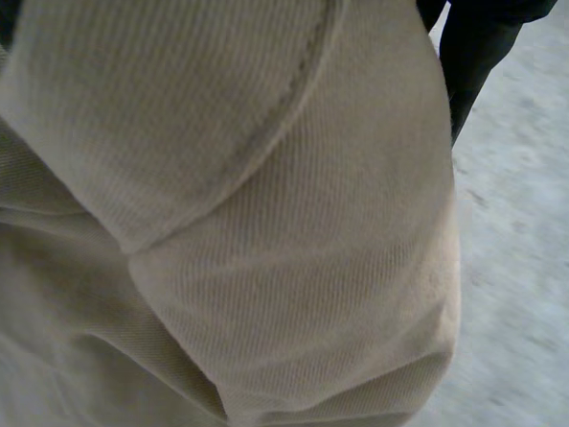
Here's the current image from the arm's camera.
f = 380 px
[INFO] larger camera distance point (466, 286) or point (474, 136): point (474, 136)
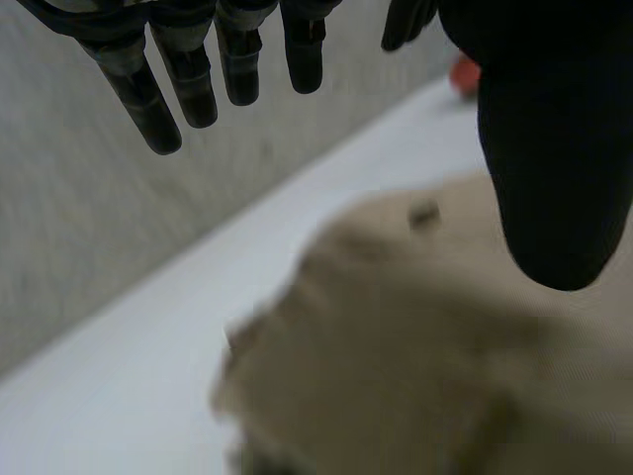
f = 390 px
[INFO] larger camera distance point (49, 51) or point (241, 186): point (241, 186)
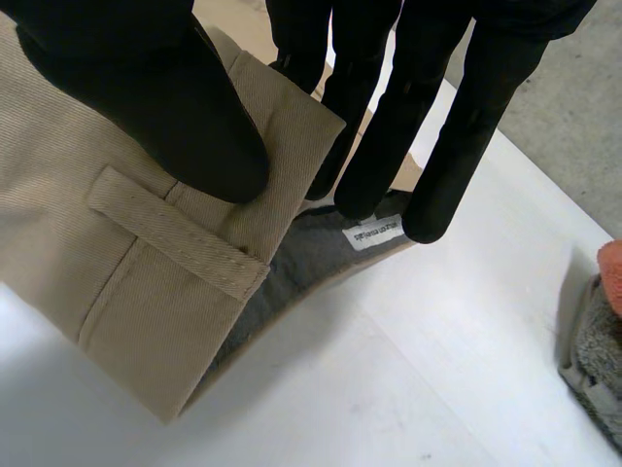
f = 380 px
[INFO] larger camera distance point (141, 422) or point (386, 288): point (386, 288)
